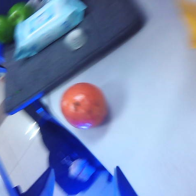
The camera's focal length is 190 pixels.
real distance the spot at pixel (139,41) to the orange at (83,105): 179 mm.
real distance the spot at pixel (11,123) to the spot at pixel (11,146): 266 mm.
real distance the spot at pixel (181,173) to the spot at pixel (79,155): 922 mm.
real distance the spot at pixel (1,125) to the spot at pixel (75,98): 2152 mm.
